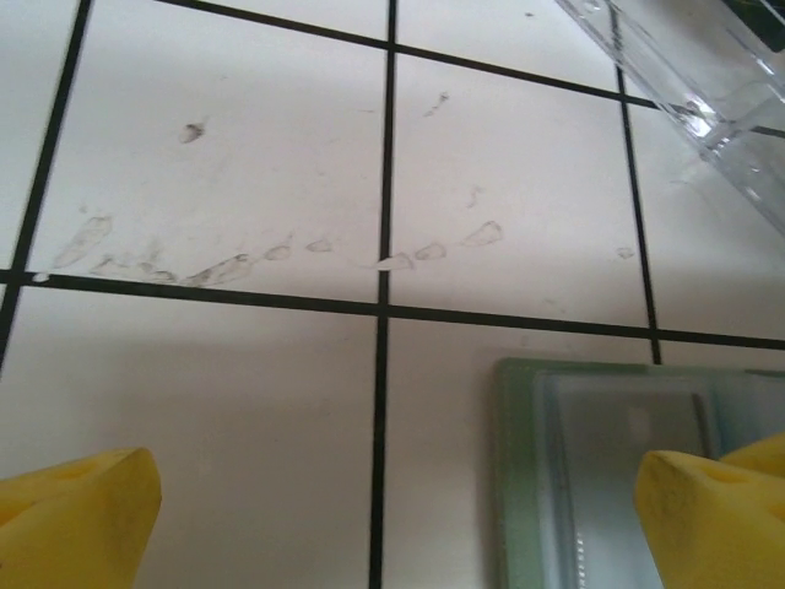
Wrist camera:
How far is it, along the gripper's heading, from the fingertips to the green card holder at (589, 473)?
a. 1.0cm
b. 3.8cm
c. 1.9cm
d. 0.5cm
b. 3.8cm
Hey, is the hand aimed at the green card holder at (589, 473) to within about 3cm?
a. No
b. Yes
a. No
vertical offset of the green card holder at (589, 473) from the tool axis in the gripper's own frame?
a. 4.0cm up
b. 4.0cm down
b. 4.0cm down
